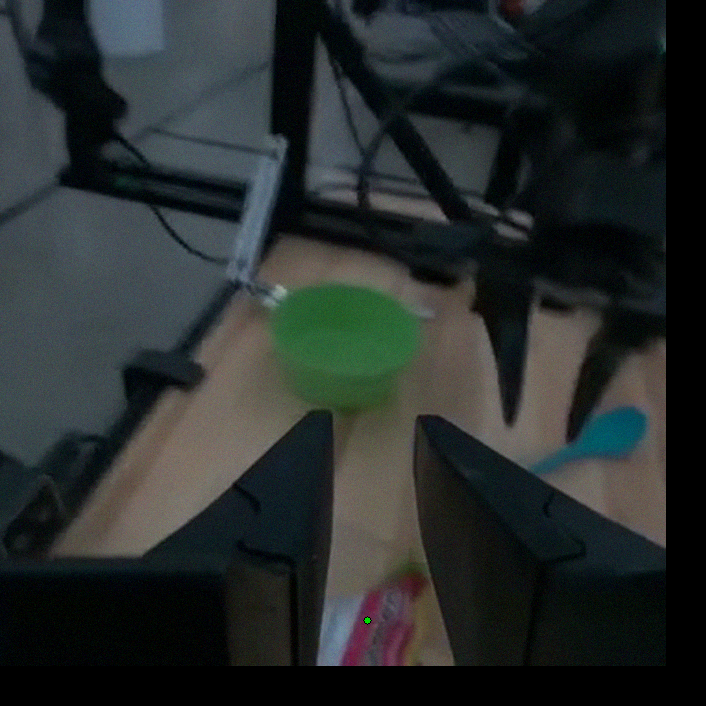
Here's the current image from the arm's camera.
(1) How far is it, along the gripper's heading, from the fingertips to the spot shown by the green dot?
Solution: 8.4 cm
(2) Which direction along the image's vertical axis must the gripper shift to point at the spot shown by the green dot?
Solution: Down
